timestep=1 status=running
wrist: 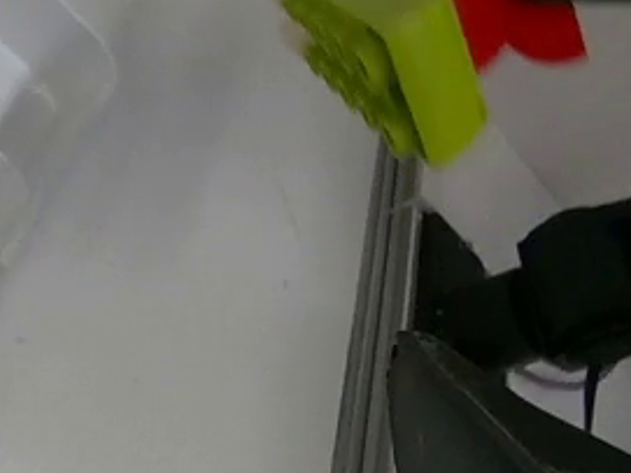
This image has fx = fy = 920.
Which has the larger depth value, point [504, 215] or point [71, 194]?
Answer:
point [504, 215]
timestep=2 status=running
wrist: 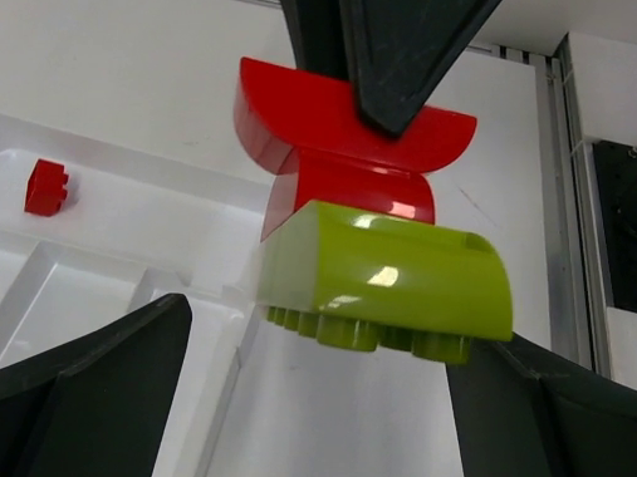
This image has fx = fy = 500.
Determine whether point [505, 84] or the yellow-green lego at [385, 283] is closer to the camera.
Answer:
the yellow-green lego at [385, 283]
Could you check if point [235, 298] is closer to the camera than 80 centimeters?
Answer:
yes
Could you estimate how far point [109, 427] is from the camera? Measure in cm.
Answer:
about 10 centimeters
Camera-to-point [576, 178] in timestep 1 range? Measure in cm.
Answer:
about 90 centimeters
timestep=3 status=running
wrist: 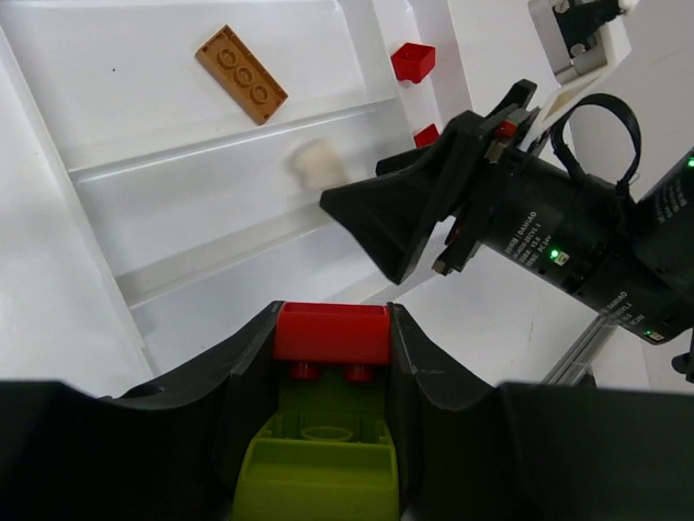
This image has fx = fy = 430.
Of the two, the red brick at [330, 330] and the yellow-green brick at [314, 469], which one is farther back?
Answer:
the red brick
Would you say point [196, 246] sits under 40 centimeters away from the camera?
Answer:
yes
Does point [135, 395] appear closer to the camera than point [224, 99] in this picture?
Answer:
yes
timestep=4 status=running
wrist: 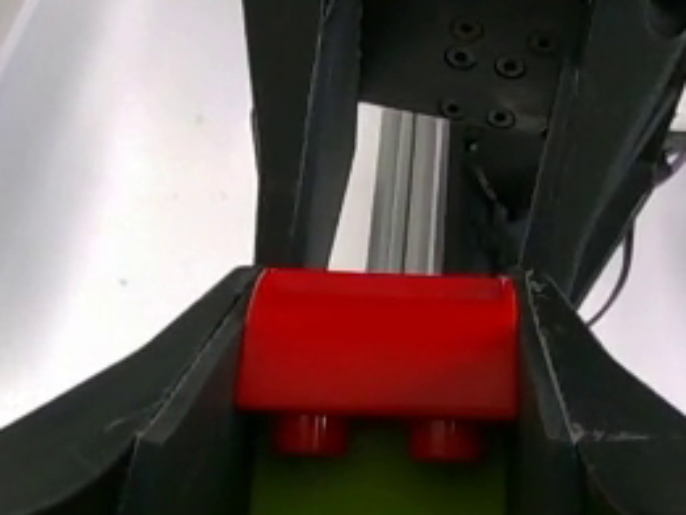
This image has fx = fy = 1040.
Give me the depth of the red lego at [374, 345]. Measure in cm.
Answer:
about 12 centimeters
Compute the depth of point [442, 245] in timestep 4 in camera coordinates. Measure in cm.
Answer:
about 60 centimeters
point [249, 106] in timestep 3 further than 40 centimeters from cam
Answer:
no
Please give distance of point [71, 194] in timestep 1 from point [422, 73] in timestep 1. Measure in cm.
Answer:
about 27 centimeters
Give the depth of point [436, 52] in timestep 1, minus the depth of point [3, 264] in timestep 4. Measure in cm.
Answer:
-22 centimeters
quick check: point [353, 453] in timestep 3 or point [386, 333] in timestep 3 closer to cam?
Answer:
point [353, 453] in timestep 3
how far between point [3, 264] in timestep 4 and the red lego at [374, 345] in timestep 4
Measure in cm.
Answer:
about 31 centimeters
